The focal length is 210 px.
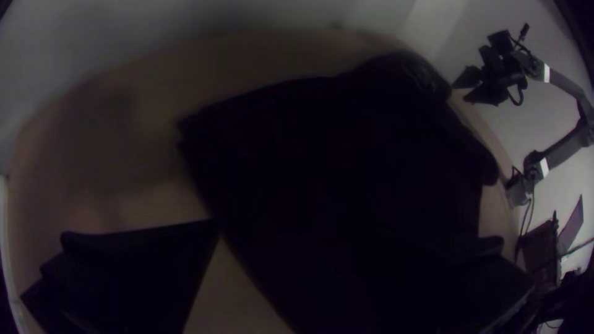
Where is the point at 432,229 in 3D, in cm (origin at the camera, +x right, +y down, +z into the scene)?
(14.2, 5.6, 16.1)

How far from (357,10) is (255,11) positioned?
1.428 feet

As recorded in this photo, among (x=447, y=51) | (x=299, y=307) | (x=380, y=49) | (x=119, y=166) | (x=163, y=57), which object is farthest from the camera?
(x=447, y=51)

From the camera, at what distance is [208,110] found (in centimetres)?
23.9

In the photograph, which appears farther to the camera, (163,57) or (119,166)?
(163,57)

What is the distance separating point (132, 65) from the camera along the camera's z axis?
274 millimetres

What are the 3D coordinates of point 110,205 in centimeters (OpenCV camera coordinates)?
(-17.3, 3.5, 16.2)

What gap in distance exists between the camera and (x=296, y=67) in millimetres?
333

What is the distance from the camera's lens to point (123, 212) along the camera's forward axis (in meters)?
0.16

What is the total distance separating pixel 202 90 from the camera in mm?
264

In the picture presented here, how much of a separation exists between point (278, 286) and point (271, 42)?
16.15 inches

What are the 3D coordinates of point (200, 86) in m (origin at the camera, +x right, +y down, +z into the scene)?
(-0.114, -0.119, 0.268)

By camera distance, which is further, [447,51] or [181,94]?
[447,51]

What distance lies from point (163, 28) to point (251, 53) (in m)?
0.25

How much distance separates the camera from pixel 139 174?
186 mm

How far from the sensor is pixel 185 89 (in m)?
0.26

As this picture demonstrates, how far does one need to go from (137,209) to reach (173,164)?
0.197 ft

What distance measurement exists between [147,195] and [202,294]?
106 mm

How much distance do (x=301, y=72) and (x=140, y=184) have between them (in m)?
0.29

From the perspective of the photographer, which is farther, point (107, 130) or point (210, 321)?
point (107, 130)

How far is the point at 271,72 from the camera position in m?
0.31

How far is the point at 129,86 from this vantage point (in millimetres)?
247

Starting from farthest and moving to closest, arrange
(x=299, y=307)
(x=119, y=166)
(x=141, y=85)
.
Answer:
1. (x=141, y=85)
2. (x=119, y=166)
3. (x=299, y=307)
